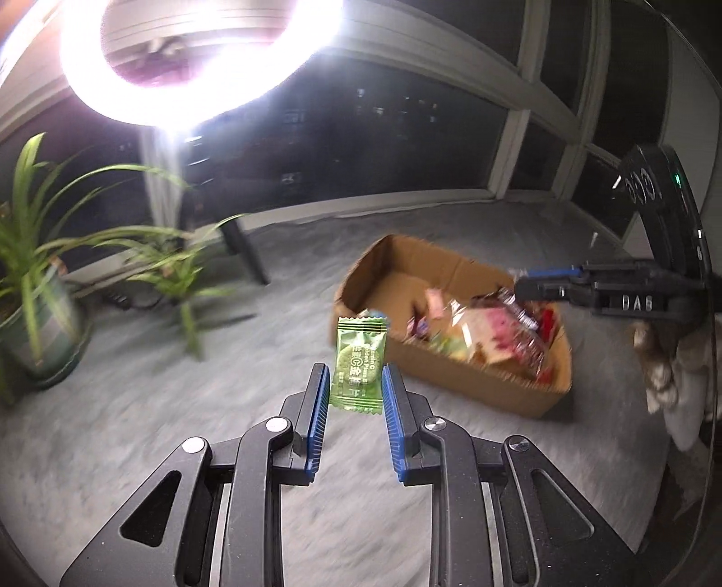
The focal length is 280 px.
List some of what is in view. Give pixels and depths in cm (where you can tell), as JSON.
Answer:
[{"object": "potted plant", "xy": [32, 316]}, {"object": "smaller plant", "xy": [176, 275], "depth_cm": 23.9}, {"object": "green candy packet", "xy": [359, 361], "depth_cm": 12.8}, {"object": "cardboard box", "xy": [474, 375], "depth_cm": 22.7}, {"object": "ring light", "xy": [194, 54]}]

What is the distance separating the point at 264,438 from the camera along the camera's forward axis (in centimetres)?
7.0

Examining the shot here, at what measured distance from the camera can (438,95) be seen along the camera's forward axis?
18.62 inches

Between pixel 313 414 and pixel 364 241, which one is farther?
pixel 364 241

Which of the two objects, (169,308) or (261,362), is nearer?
(261,362)

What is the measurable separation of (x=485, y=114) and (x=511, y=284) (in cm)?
56.0

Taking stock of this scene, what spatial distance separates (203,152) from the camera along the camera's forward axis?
0.731 ft

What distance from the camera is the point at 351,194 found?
1.802 ft

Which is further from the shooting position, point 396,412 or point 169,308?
point 169,308

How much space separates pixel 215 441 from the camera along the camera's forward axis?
196mm

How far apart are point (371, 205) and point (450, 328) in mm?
348

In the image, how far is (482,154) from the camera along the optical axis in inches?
26.67

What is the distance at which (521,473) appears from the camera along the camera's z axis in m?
0.052

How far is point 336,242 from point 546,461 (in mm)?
425

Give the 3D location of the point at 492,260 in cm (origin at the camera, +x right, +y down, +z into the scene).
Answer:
(25.9, -7.2, 47.8)

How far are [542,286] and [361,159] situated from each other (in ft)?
1.474

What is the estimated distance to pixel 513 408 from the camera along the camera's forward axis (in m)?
0.242

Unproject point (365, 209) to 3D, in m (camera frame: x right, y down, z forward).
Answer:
(0.019, -0.183, 0.547)
